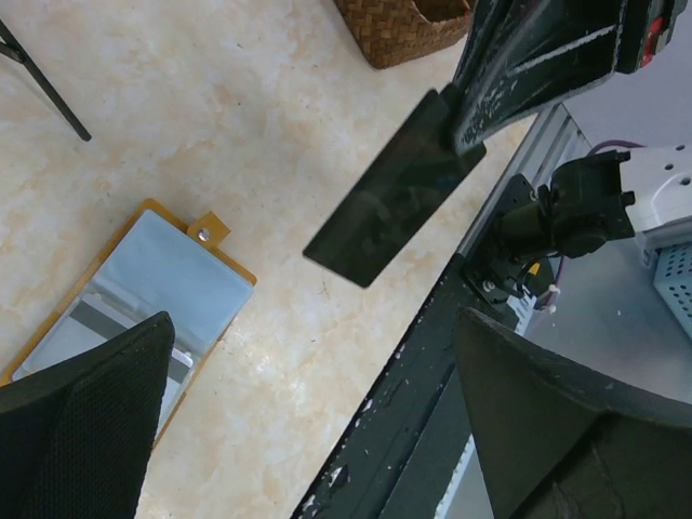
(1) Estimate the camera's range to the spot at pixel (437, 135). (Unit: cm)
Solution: 19.8 centimetres.
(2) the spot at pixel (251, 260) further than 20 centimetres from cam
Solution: Yep.
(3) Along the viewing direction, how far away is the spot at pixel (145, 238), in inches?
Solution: 12.1 inches.
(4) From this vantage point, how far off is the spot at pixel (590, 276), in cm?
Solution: 68.0 centimetres.
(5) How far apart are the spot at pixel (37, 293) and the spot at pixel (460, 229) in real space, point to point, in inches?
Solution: 16.6 inches.
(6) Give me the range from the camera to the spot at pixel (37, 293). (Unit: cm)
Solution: 28.5 centimetres.
